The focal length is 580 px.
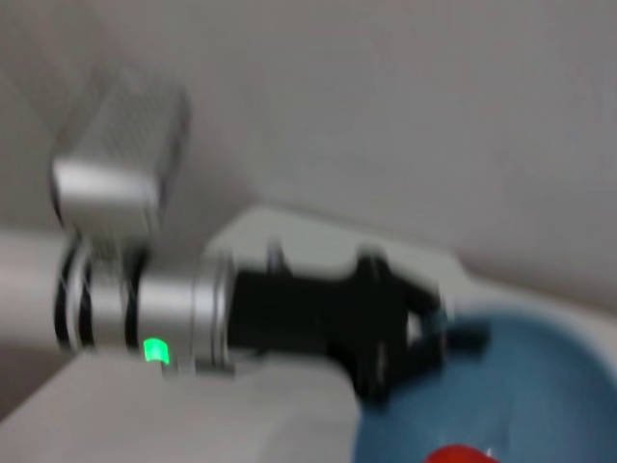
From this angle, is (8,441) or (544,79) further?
(8,441)

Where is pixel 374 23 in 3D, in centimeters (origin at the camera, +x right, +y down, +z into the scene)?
(4.7, -16.5, 46.3)

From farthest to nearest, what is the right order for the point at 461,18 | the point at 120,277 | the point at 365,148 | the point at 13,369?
1. the point at 13,369
2. the point at 365,148
3. the point at 461,18
4. the point at 120,277

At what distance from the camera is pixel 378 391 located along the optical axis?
0.304 meters

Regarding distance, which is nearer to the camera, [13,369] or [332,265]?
[332,265]

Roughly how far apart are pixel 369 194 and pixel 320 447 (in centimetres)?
27.9

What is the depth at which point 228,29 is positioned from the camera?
1.967 ft

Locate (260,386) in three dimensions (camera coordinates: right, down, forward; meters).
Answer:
(-0.052, 0.147, 0.562)

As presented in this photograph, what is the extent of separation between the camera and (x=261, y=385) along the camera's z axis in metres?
0.563

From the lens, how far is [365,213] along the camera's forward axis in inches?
26.69

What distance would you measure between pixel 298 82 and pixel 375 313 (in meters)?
0.334

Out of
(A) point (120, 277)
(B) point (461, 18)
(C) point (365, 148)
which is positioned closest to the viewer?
(A) point (120, 277)

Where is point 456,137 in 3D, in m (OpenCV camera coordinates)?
(0.120, -0.081, 0.497)

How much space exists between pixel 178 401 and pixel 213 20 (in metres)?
0.391

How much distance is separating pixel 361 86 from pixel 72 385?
47.9 centimetres

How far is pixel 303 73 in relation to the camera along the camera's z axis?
0.572 m

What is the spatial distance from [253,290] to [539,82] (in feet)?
0.805

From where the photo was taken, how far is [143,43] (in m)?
0.732

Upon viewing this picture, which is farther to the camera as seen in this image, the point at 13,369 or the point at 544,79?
the point at 13,369

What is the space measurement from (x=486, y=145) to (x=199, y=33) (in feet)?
1.122

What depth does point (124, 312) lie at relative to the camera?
11.57 inches

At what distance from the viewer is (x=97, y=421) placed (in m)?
0.624

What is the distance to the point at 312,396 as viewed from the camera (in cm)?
52.1
